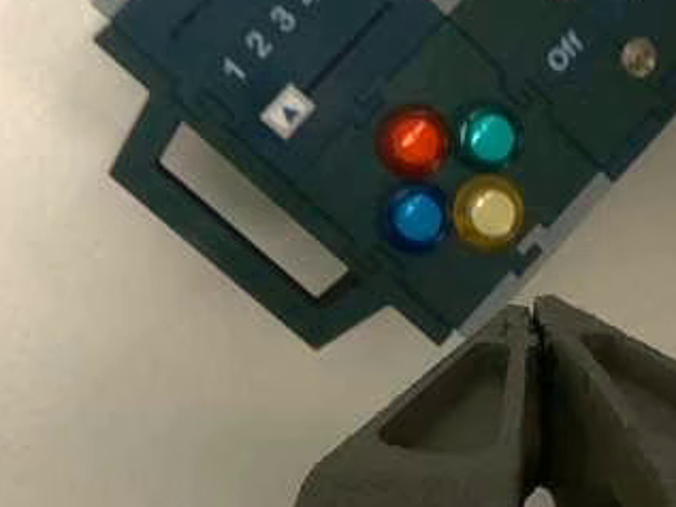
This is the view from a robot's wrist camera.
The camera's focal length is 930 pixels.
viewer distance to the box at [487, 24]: 0.399 m
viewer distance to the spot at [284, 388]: 0.513 m
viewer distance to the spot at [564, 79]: 0.407 m
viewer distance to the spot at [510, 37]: 0.401 m
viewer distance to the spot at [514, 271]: 0.420 m
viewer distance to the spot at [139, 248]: 0.494 m
